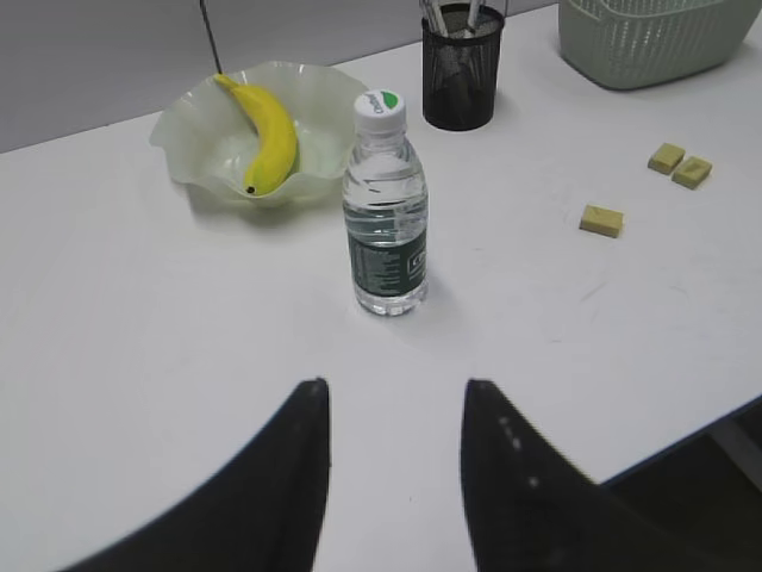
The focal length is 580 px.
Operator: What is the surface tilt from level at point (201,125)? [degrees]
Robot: 54°
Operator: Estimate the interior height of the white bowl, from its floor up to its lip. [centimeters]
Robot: 5cm
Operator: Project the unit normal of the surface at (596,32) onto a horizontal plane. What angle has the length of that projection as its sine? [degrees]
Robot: 81°
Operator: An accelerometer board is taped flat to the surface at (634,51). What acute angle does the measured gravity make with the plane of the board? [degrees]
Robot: 8°
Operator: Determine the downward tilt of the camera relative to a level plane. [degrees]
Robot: 48°
